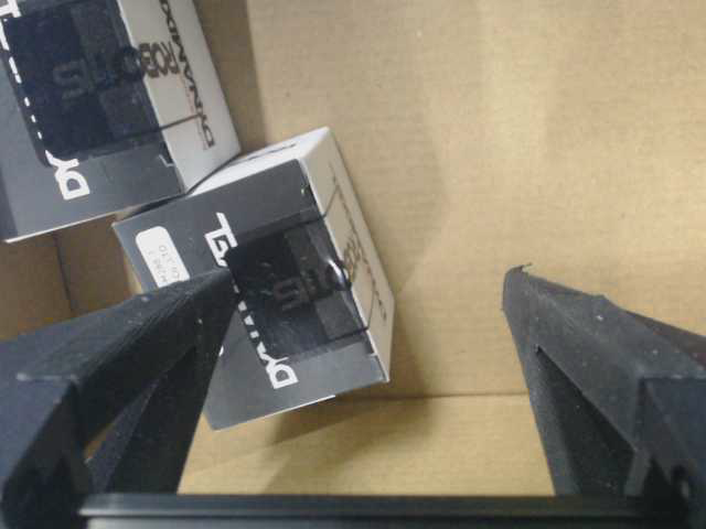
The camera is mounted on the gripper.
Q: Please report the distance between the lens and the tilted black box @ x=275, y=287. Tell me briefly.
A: 175 millimetres.
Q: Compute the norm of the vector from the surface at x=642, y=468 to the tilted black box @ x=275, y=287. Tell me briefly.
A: Just about 103 millimetres.
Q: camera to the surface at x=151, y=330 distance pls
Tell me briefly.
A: Roughly 111 millimetres.
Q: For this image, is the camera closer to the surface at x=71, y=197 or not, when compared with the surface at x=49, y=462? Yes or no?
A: No
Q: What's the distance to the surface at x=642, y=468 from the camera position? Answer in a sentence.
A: The camera is 90 millimetres from the surface at x=642, y=468.
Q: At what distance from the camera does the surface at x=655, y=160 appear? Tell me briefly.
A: 202 millimetres or so.
